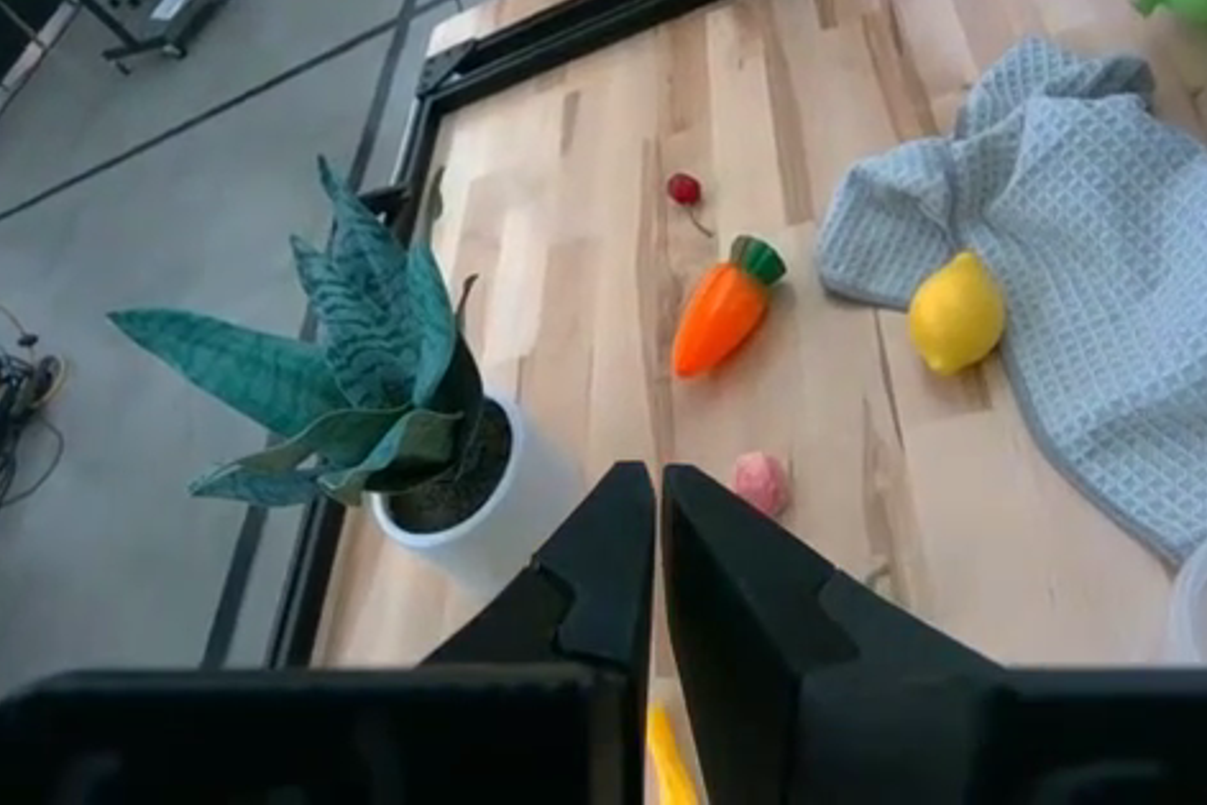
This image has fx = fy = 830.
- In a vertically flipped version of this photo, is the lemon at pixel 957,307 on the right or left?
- right
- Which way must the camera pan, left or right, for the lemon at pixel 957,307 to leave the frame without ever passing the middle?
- left
